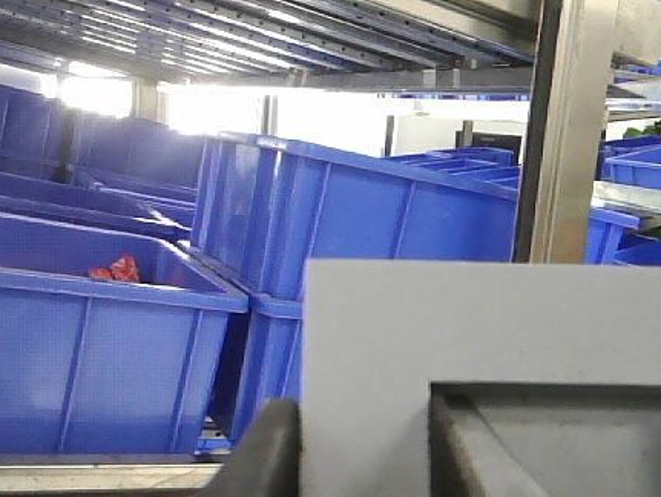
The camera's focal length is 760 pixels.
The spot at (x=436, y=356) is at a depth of 11 cm.
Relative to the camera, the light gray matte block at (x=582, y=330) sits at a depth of 12 cm.
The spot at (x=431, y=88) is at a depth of 116 cm.
